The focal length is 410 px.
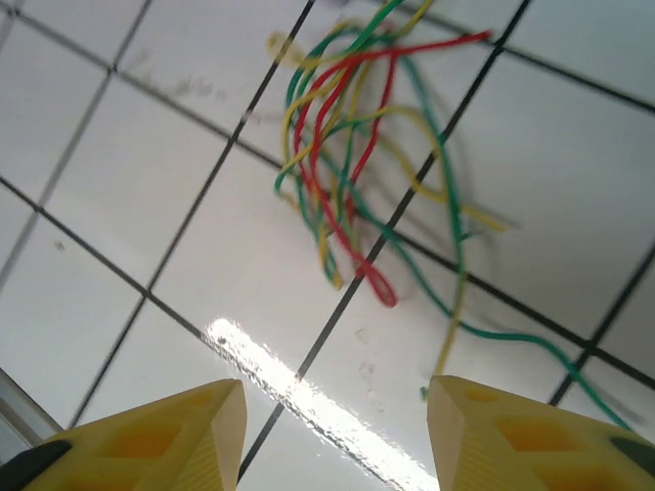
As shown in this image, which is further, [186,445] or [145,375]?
[145,375]

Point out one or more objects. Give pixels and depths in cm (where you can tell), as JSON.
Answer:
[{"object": "tangled cables", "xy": [344, 174]}, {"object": "tiled bench", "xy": [124, 204], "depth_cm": 23.8}]

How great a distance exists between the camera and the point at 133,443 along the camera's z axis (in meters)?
0.071

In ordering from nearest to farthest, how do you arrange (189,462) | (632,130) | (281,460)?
(189,462) → (632,130) → (281,460)

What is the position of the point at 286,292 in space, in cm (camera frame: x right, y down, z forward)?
(-2.1, 2.2, 20.7)

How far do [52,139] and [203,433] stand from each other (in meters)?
0.266

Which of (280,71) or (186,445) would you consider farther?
(280,71)

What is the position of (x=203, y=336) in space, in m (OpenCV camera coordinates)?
(-0.067, 0.047, 0.218)

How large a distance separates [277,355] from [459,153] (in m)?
0.133

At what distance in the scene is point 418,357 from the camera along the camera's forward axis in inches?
7.37

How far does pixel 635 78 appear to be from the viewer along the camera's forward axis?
0.171 metres

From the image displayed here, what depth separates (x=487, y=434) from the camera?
6.5cm

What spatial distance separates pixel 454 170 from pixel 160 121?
169 millimetres

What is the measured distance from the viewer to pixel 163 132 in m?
0.235

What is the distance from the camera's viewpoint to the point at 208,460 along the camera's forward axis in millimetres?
69

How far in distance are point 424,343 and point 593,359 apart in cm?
6.9

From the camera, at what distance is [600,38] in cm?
17.6

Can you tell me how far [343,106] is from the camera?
20.5 centimetres
